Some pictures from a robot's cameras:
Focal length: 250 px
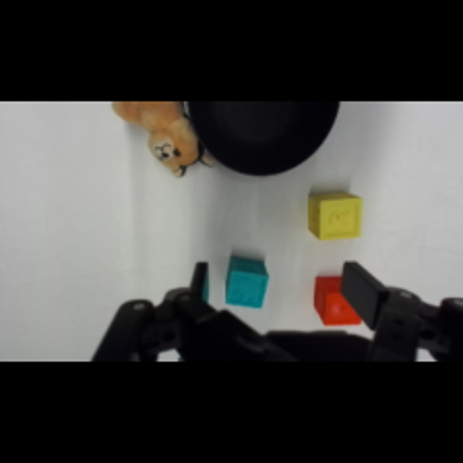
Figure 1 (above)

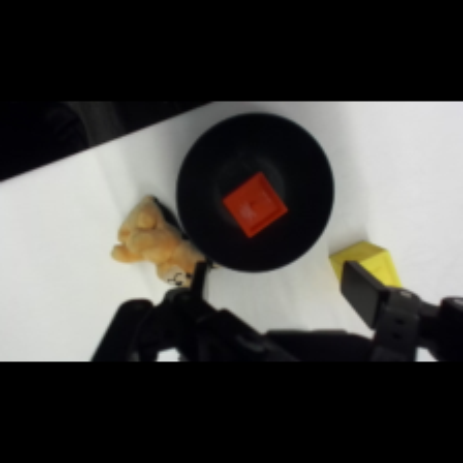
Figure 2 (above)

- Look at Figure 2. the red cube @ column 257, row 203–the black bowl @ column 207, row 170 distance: 0.077 m
